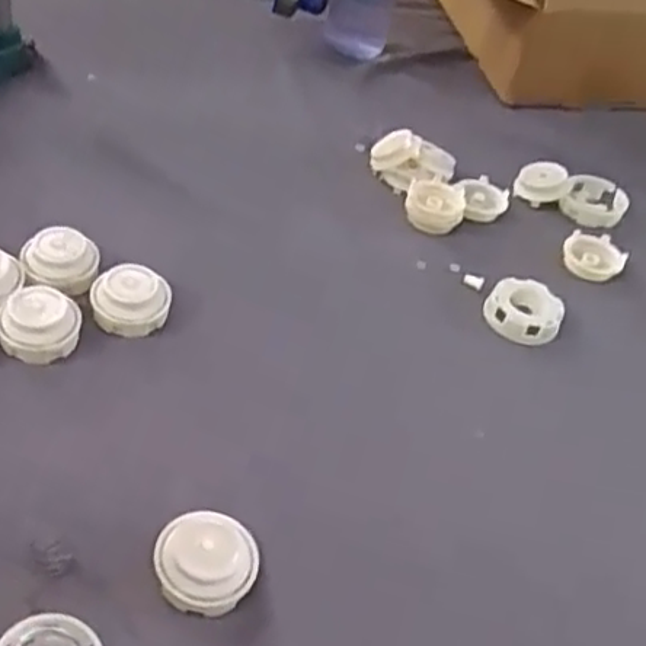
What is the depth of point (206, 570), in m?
0.505
